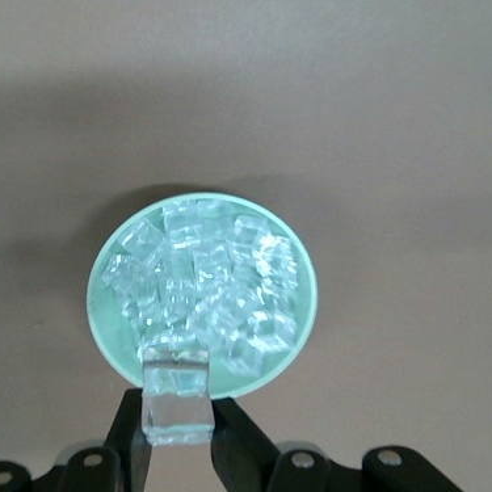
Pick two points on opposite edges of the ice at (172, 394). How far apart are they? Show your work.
Actual size ≈ 1.9 cm
Opposite edges: (143, 394), (207, 394)
Size in pixels = 207 − 143 = 64 px
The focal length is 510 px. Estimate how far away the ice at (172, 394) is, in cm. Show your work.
Distance = focal length × actual size / size in pixels = 510 × 1.9 / 64 = 15.1 cm
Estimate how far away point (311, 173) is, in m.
0.332
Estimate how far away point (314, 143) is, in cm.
32.6
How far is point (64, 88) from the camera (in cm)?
30.5
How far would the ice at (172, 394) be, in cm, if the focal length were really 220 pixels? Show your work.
Distance = focal length × actual size / size in pixels = 220 × 1.9 / 64 = 6.5 cm
